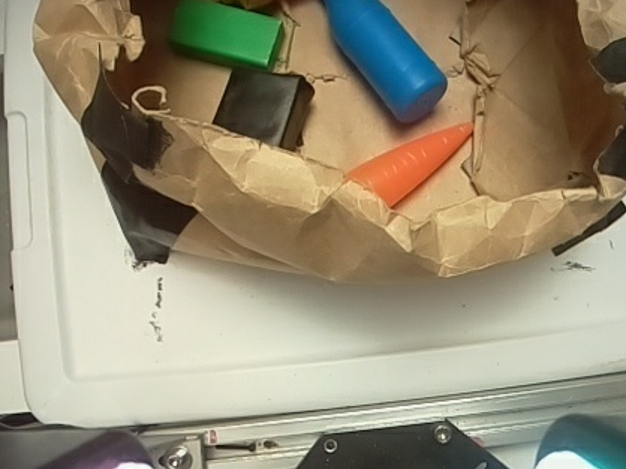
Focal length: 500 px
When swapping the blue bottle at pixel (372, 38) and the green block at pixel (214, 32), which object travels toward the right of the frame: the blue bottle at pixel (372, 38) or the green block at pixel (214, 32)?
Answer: The green block
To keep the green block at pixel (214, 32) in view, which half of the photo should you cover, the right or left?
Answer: Right
